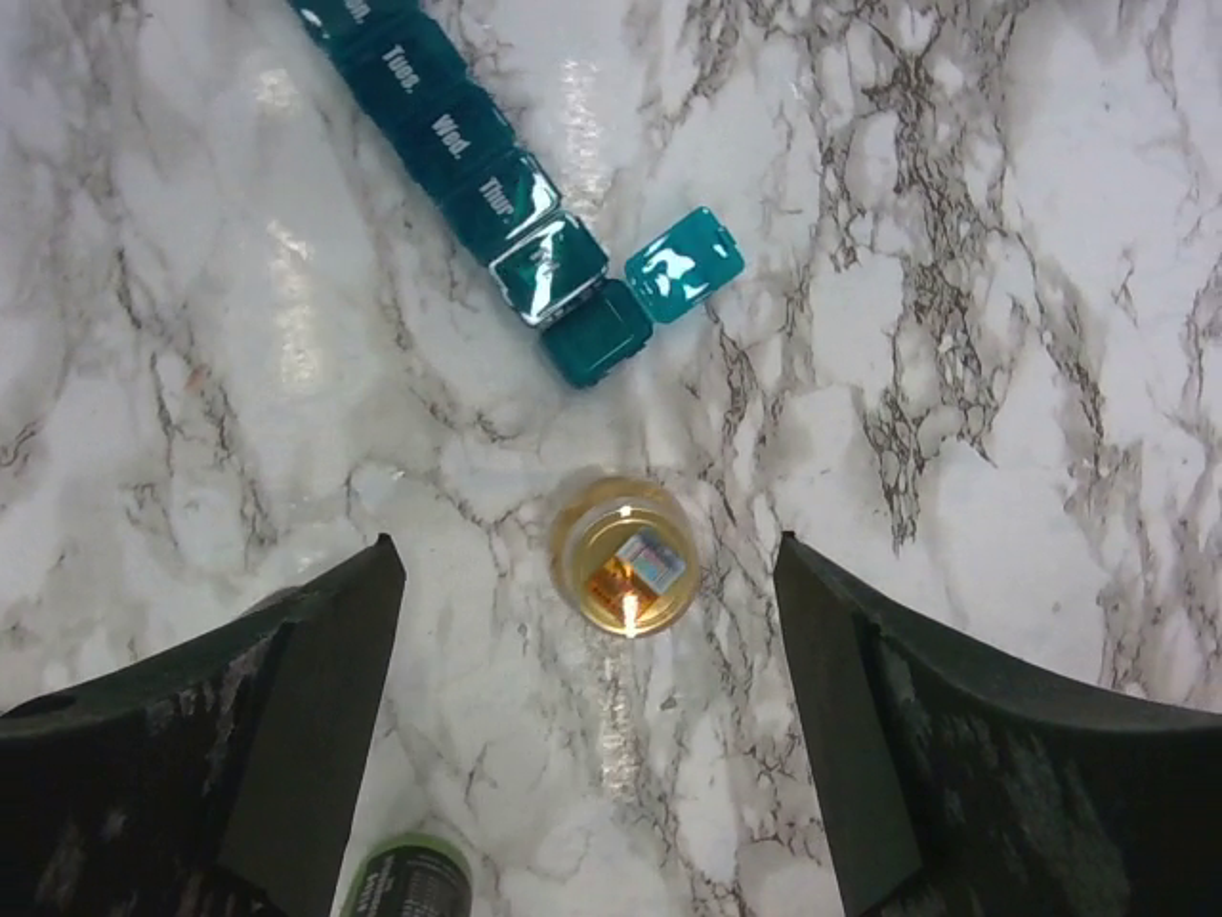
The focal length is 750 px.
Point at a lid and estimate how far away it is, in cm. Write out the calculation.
Position in the image: (694, 258)
Edges: (640, 299), (729, 233)
Size in pixels = √((729 − 640)² + (299 − 233)²) = 111 px
Real size ≈ 4.0 cm
Depth = focal length × real size ÷ size in pixels = 750 × 4.0 ÷ 111 = 27.0 cm
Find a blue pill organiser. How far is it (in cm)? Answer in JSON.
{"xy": [405, 71], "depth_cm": 26.7}
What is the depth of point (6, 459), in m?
0.282
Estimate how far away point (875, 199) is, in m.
0.313
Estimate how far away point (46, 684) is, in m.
0.289
